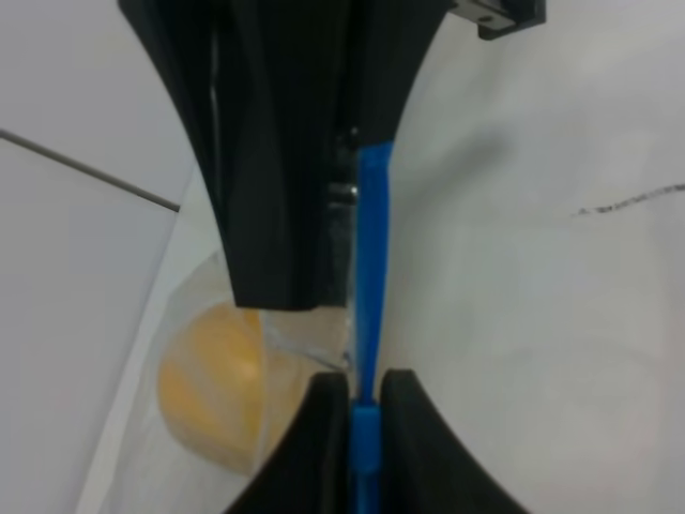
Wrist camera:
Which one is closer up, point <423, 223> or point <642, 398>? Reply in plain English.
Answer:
When point <423, 223> and point <642, 398> are compared by distance to the camera, the closer is point <642, 398>.
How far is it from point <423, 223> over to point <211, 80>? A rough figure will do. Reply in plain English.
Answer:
The distance separating point <423, 223> and point <211, 80> is roughly 18 cm.
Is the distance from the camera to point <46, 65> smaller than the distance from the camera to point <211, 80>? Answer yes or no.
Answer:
no
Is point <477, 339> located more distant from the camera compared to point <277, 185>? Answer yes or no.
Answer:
yes
